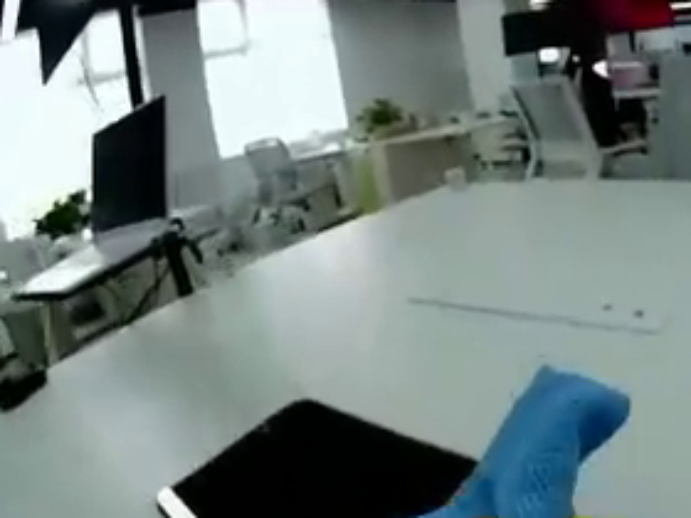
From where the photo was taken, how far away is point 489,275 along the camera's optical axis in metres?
0.604

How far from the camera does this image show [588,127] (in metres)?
1.902

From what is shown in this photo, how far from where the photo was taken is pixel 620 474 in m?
0.244

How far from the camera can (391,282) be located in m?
0.676

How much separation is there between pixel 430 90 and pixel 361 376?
21.777 feet

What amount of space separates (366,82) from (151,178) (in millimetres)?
5545

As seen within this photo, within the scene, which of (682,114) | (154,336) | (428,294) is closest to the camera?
(428,294)

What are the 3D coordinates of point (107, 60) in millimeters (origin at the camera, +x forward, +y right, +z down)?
(4283, -2349, -1806)

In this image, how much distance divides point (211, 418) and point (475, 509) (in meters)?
0.382

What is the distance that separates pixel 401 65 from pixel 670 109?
586.6cm

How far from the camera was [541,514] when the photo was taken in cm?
9.5

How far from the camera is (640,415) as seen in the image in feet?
0.939

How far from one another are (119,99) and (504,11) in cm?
451.5

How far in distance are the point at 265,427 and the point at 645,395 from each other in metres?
0.291

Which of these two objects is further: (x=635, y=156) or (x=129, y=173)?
(x=635, y=156)

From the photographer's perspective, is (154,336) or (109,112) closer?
(154,336)

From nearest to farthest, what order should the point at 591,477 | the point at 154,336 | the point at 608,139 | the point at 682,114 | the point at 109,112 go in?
1. the point at 591,477
2. the point at 154,336
3. the point at 682,114
4. the point at 608,139
5. the point at 109,112

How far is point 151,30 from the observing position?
4655 mm

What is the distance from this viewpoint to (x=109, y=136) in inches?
41.31

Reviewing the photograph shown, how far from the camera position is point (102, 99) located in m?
4.276

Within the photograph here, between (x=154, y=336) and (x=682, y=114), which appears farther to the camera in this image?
(x=682, y=114)

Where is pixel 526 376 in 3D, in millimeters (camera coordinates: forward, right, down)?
(377, 138, 91)

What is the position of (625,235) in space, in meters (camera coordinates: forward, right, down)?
(0.624, 0.370, -0.035)
